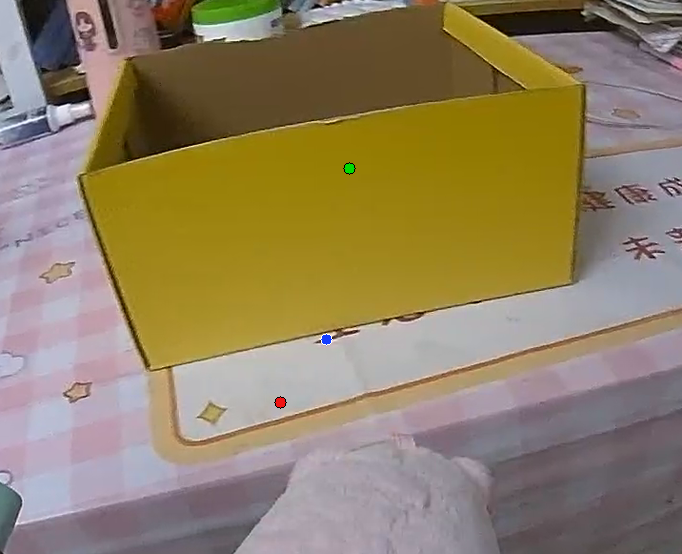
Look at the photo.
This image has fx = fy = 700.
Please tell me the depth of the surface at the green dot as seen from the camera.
13.1 inches.
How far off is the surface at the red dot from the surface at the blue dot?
1.9 inches.
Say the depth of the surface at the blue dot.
14.7 inches.
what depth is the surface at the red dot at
13.4 inches.
